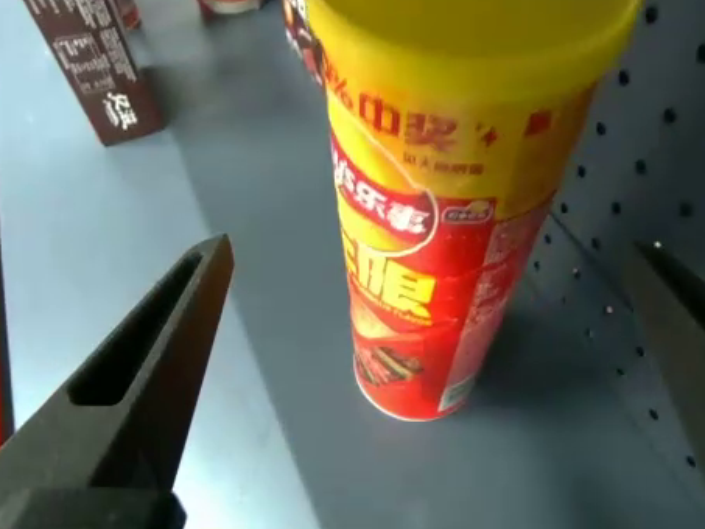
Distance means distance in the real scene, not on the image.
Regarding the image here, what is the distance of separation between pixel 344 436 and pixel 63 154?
29.0 centimetres

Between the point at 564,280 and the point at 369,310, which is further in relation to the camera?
the point at 564,280

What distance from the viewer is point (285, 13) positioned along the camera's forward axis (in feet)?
1.420

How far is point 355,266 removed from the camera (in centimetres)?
17.2

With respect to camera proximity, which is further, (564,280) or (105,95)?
(105,95)

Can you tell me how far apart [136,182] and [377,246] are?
0.275m

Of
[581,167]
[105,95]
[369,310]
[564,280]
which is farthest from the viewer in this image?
[105,95]

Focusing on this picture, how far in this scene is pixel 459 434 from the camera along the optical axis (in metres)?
0.266

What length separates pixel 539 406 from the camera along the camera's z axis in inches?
10.57

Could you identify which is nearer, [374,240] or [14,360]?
[374,240]

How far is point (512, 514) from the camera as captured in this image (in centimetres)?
24.2

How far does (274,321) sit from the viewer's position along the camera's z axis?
310 mm

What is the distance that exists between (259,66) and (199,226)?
0.171 metres

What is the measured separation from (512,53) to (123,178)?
342 mm

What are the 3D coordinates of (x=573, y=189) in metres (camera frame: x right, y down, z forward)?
(0.106, -0.036, 0.237)

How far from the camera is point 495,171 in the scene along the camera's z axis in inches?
4.38

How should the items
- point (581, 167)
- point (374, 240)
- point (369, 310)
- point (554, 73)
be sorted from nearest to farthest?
point (554, 73)
point (374, 240)
point (369, 310)
point (581, 167)

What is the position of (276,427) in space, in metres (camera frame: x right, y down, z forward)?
(-0.040, 0.087, 0.274)

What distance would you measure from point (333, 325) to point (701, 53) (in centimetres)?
22.2

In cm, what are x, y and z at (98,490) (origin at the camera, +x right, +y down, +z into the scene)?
(-3.2, 2.9, 6.7)

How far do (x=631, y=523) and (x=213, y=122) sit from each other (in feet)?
1.237

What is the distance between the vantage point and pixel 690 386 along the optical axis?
0.091m

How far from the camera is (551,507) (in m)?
0.242
